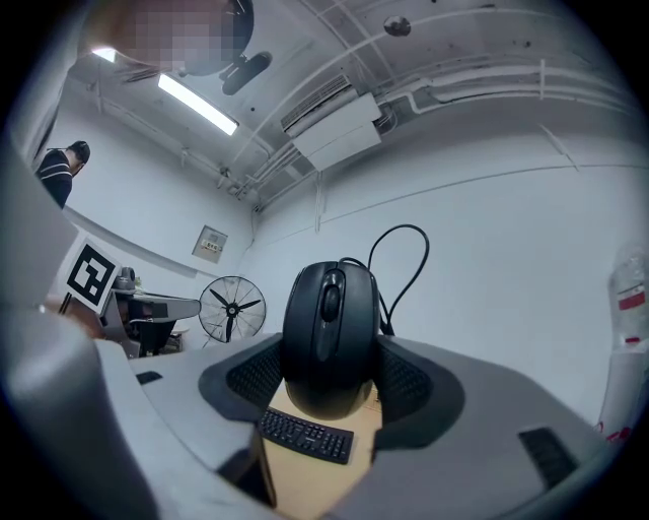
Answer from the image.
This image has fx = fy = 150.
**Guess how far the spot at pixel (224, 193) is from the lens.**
2.32 metres

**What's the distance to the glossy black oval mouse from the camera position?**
0.09 metres

